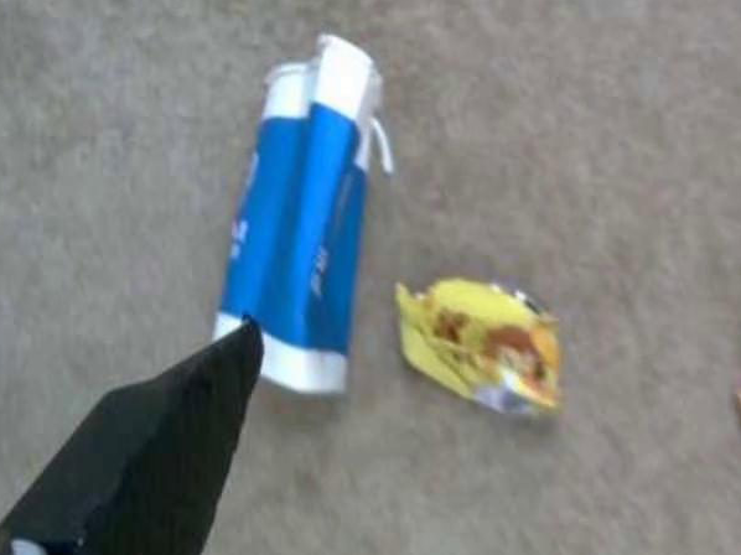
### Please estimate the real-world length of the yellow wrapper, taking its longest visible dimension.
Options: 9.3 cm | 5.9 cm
9.3 cm

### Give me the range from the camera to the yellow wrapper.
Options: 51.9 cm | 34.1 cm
34.1 cm

